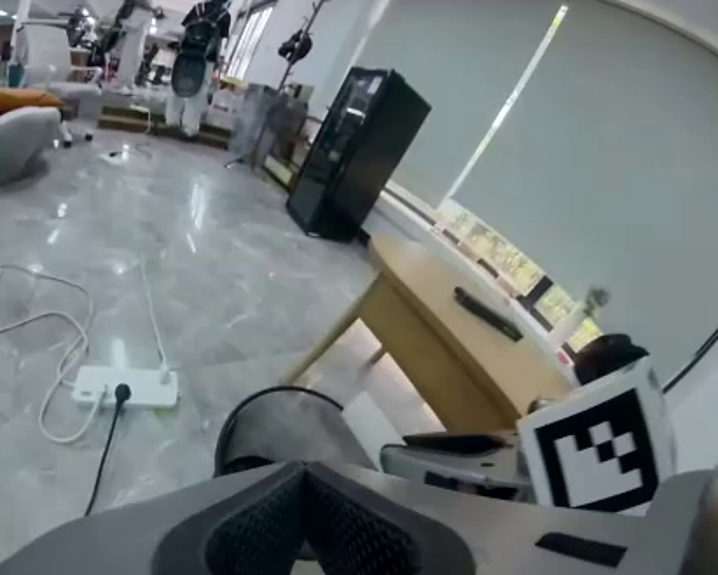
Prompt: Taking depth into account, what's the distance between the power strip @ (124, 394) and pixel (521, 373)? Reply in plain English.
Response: A string stretched from the power strip @ (124, 394) to pixel (521, 373) would measure 2.3 ft.

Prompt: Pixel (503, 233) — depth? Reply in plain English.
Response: From the lens, pixel (503, 233) is about 5.2 ft away.

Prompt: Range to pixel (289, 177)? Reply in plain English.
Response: The camera is separated from pixel (289, 177) by 7.3 ft.

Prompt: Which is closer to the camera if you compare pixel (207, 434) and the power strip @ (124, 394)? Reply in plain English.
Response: Of the two, pixel (207, 434) and the power strip @ (124, 394), the one nearest the camera is the power strip @ (124, 394).

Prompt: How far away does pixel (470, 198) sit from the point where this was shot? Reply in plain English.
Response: Along the camera's viewing axis, pixel (470, 198) is 5.7 ft out.

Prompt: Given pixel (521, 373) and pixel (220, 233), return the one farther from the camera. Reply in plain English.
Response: Of the pair pixel (521, 373) and pixel (220, 233), the one farther out is pixel (220, 233).

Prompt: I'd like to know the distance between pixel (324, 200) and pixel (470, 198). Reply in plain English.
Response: distance from pixel (324, 200) to pixel (470, 198) is roughly 3.1 ft

